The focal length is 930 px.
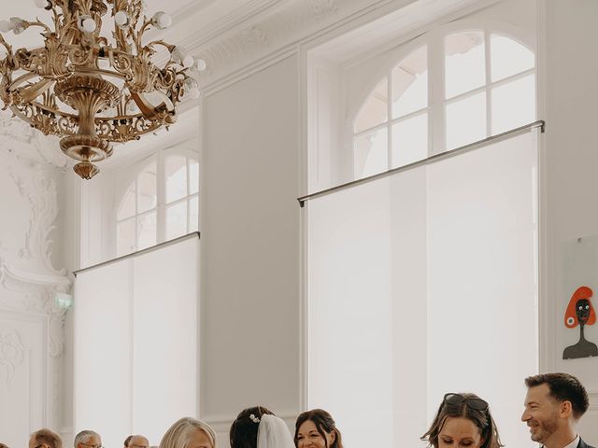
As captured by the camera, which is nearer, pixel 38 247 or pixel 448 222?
pixel 448 222

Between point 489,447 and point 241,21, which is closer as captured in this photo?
point 489,447

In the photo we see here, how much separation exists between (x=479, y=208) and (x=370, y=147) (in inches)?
69.4

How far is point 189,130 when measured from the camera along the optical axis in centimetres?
1061

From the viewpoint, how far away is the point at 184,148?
422 inches

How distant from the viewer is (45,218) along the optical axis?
11.6 metres

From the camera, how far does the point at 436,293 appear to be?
23.1 feet

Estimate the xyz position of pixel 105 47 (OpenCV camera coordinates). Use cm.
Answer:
(-111, -102, 534)

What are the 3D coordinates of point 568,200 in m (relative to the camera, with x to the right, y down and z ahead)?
(1.80, -0.16, 6.21)

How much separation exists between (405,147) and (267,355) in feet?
7.41

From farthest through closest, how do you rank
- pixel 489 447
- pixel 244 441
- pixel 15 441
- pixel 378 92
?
pixel 15 441 → pixel 378 92 → pixel 244 441 → pixel 489 447

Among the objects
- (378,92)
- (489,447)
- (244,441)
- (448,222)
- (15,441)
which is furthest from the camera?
(15,441)

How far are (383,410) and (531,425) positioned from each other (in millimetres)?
2555

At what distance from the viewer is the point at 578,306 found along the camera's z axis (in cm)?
599

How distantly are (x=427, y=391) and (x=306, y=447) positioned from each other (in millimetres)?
1437

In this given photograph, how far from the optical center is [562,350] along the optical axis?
6.07m

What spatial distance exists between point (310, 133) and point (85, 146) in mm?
3215

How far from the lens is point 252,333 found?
8680 millimetres

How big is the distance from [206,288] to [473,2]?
3842mm

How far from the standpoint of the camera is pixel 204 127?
9.63 m

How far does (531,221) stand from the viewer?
6.55m

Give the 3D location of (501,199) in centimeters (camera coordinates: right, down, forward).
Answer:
(147, -18, 674)

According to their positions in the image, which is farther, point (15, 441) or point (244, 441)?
point (15, 441)
